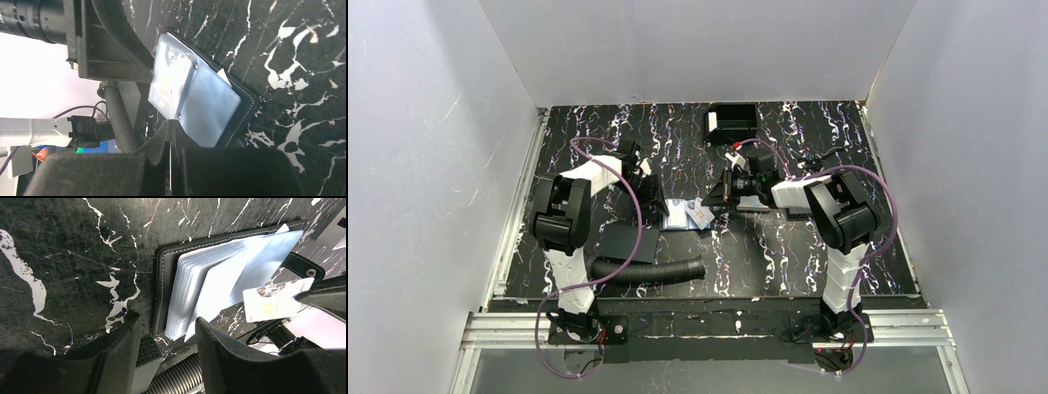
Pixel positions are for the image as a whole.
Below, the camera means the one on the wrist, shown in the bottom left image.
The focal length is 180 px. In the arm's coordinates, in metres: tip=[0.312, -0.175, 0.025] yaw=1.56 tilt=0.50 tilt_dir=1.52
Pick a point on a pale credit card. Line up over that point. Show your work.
Pale credit card: pixel (277, 300)
Going straight down, the gripper lands at: (164, 315)
Gap right in the image ≈ 0.107 m
Gap up in the image ≈ -0.008 m (measured parallel to the ground, though from here the point appears above the landing spot)
Image right, in the arm's axes = (cos(yaw), sin(yaw)) = (cos(1.56), sin(1.56)) = (0.011, 1.000)
Image up, in the arm's axes = (-sin(yaw), cos(yaw)) = (-1.000, 0.011)
Move = gap right · image right + gap up · image up = 0.107 · (0.011, 1.000) + (-0.008) · (-1.000, 0.011) = (0.009, 0.107) m
Target = tip + move = (0.312, -0.175) + (0.009, 0.107) = (0.321, -0.068) m
Length of the move = √(0.009² + 0.107²) = 0.107 m
Lined up to begin with (within 0.02 m)? 0.107 ≥ 0.02, so no
